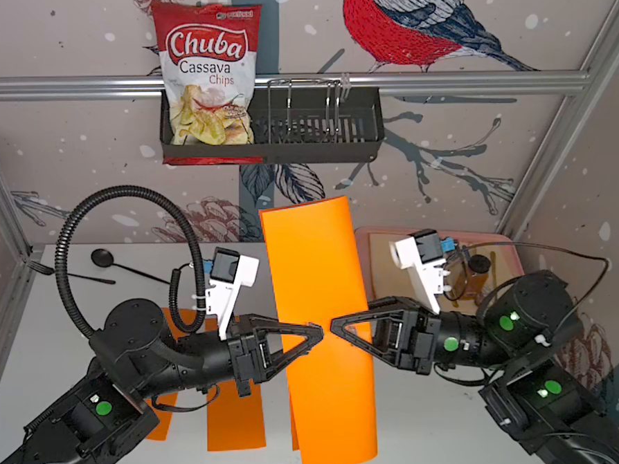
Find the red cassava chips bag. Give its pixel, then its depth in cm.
(208, 53), 83.0 cm
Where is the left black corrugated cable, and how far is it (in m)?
(61, 236), 0.420 m
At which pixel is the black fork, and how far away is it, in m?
(42, 268), 1.200 m
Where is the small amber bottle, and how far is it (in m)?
(478, 265), 1.077 m
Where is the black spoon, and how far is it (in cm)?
(101, 258), 118.9 cm
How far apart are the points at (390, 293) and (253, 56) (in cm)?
57.7
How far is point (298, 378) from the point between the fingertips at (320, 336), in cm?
5.4
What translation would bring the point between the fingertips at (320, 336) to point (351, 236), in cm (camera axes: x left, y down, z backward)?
-2.8, -10.6, 2.8
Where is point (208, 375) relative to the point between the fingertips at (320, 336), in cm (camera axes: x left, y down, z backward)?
12.0, 3.8, 2.6
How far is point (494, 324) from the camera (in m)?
0.504
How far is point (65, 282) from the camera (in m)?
0.430
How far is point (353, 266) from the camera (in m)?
0.532
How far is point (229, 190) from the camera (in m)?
1.182
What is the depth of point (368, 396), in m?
0.564
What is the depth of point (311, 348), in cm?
55.3
